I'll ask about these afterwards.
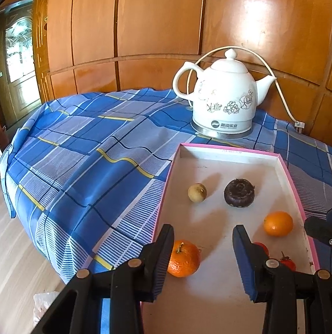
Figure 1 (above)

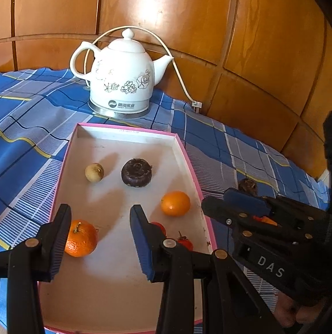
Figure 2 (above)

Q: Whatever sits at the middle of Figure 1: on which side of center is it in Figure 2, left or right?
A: left
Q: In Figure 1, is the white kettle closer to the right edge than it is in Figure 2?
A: yes
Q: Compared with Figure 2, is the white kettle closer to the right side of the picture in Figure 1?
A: yes
